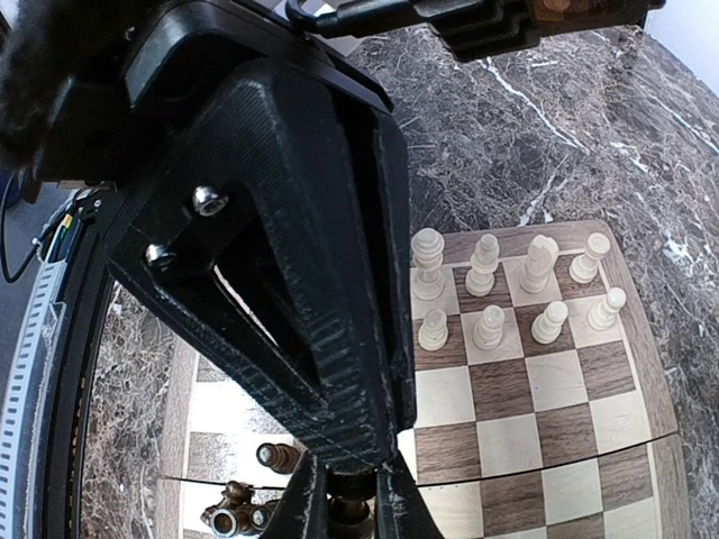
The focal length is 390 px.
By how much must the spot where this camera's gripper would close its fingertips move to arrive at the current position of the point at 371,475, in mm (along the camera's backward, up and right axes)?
(16, 6, 5)

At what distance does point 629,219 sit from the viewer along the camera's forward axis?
24.0cm

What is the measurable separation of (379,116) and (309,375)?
0.205 ft

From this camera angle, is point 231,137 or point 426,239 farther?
point 426,239

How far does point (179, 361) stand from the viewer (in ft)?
0.712

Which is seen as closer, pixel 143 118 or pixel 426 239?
pixel 143 118

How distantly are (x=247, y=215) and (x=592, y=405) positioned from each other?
0.610 feet

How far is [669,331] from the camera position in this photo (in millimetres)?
191

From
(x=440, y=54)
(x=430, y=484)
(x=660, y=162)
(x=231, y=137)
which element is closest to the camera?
(x=231, y=137)

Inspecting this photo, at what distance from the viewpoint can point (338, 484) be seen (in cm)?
7.7

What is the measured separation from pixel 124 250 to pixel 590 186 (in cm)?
31.2

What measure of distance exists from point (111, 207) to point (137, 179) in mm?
16

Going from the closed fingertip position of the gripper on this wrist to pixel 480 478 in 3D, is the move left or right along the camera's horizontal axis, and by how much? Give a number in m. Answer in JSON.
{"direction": "right", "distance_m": 0.062}

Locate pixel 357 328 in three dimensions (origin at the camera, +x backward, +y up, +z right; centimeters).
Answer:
(-7.0, -1.1, 0.2)

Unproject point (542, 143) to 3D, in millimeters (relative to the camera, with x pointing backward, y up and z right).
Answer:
(-295, 111, 168)

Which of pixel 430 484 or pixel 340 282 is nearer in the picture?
pixel 340 282

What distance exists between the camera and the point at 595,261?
0.183 meters

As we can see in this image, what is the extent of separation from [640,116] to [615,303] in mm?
276

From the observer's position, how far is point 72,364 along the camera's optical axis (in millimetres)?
257

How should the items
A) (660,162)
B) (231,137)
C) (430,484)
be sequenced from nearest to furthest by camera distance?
1. (231,137)
2. (430,484)
3. (660,162)

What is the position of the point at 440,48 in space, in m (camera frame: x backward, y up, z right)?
(-0.403, 0.267, 0.111)

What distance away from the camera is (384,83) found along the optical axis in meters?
0.376

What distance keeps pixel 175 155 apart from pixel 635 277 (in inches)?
10.89

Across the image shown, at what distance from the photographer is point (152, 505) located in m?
0.193

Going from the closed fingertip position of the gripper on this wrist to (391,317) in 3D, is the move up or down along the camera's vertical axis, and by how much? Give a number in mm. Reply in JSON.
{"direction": "up", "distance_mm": 42}

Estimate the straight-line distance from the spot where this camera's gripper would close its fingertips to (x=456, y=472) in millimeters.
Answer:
94

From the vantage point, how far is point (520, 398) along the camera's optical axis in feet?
0.566
